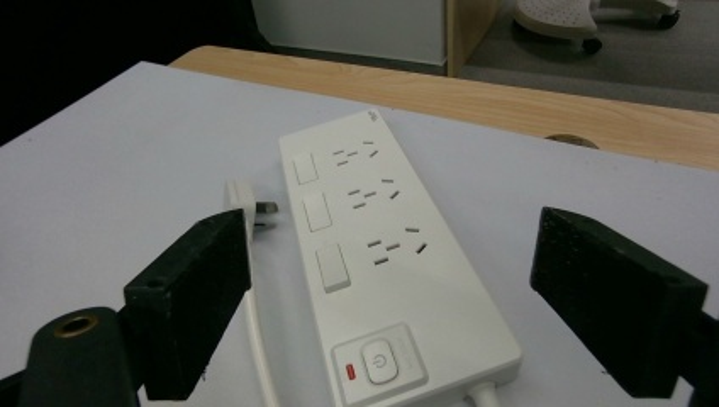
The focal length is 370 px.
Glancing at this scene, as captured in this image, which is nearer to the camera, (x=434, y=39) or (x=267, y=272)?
(x=267, y=272)

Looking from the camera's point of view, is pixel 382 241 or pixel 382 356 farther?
pixel 382 241

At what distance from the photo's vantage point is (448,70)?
1434 mm

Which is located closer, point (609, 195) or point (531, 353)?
point (531, 353)

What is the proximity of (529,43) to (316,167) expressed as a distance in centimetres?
166.2

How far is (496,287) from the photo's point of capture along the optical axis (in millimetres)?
207

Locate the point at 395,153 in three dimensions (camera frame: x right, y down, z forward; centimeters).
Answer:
(2.6, -3.5, 25.9)

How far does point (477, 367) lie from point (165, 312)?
5.38 inches

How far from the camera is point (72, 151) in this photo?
0.389 metres

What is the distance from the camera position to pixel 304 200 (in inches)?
9.51

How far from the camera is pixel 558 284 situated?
0.295ft

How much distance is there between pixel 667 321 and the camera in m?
0.064

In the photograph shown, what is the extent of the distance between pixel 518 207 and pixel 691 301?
185mm

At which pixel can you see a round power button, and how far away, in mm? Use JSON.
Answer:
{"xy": [380, 363], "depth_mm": 164}

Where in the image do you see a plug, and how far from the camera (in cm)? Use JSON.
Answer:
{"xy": [253, 206], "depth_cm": 24.0}

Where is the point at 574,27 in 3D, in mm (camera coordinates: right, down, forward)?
(852, -694, 1448)

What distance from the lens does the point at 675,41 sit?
141.7cm

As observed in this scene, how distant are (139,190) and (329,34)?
1.442 metres

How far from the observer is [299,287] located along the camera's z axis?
22.8cm
